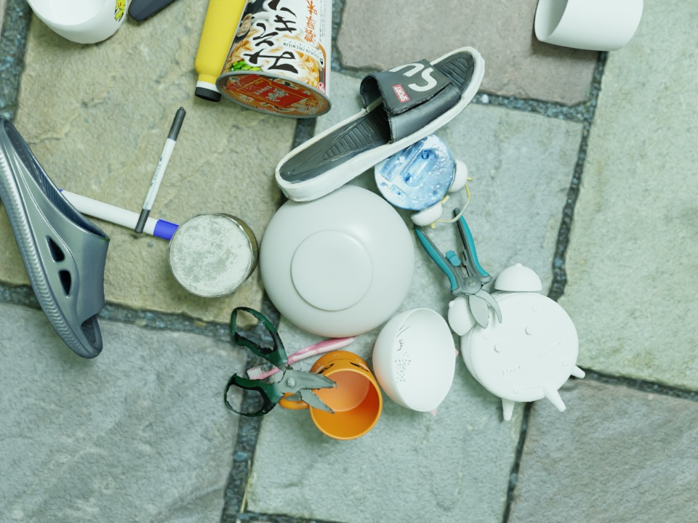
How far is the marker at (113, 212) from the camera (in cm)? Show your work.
Opposite edges: (61, 193), (177, 228)
True span across the line of sight ≈ 13.7 cm
Span in the image = √((177 - 61)² + (228 - 193)²) = 121 px
Focal length ≈ 670 px
Depth = focal length · true span / span in the image = 670 · 13.7 / 121 = 75.9 cm
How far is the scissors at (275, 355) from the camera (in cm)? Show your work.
Opposite edges: (225, 385), (336, 385)
True span across the line of sight ≈ 11.8 cm
Span in the image = 336 - 225 = 111 px
Depth = focal length · true span / span in the image = 670 · 11.8 / 111 = 71.2 cm
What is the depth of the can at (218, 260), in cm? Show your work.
Opposite edges: (168, 254), (258, 254)
True span across the line of sight ≈ 9.9 cm
Span in the image = 258 - 168 = 90 px
Depth = focal length · true span / span in the image = 670 · 9.9 / 90 = 73.7 cm
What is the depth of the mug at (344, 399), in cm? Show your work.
Opposite edges: (369, 366), (315, 425)
True span across the line of sight ≈ 8.9 cm
Span in the image = √((369 - 315)² + (425 - 366)²) = 80 px
Depth = focal length · true span / span in the image = 670 · 8.9 / 80 = 74.5 cm
